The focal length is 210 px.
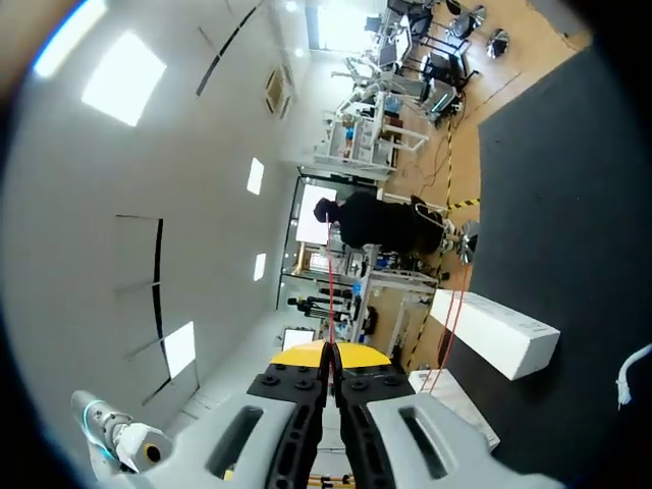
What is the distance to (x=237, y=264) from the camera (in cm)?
351.9

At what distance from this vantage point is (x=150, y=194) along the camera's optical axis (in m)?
1.27

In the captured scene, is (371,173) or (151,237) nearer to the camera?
(151,237)

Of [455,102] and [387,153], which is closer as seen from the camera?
[455,102]

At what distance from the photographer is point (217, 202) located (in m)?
2.49

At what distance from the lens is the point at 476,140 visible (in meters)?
1.41

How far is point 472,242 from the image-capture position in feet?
4.73

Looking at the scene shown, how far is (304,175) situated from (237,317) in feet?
13.41

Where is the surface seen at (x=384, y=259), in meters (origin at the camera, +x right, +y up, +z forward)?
(0.904, -0.168, 3.579)

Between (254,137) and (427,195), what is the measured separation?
2.78 m

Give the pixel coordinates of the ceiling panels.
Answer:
(125, 76)

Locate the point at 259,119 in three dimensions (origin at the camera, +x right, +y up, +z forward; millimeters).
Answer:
(-1192, 2145, 2944)

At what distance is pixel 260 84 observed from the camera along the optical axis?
250.0cm

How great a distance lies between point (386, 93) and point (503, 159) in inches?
95.75

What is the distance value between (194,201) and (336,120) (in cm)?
367.0

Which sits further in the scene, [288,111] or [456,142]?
[288,111]

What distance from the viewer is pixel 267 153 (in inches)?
147.91

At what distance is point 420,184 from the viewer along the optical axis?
275.0 cm
